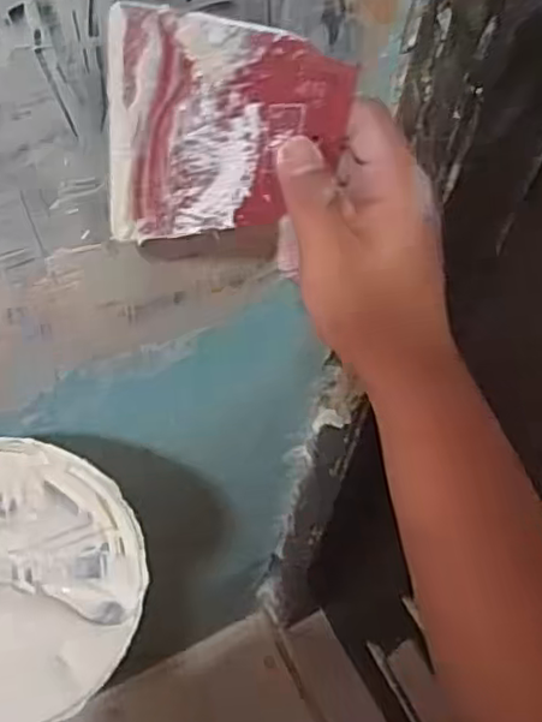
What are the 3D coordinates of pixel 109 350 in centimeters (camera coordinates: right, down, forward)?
(-11.5, -0.9, 50.6)

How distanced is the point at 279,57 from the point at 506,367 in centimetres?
38.8

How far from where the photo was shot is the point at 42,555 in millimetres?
412

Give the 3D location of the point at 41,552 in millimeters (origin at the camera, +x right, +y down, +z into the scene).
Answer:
(-132, 106, 417)

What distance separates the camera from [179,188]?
348mm

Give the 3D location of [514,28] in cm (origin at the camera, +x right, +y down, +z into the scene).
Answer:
(11.2, -16.1, 36.2)

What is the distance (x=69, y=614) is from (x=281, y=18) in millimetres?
323

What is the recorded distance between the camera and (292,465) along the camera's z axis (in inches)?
34.31

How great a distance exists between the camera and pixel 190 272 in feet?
1.579

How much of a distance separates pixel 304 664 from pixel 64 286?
1.135m

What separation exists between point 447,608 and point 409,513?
46mm

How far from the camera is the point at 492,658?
39.0cm

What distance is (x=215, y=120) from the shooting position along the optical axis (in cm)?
32.0

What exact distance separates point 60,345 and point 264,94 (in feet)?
0.770

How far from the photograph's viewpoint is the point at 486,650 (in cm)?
39.1

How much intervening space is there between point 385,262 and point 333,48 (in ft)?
0.438

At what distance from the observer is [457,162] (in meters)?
0.439

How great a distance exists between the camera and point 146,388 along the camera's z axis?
582 mm

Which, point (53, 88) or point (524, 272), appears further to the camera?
point (524, 272)
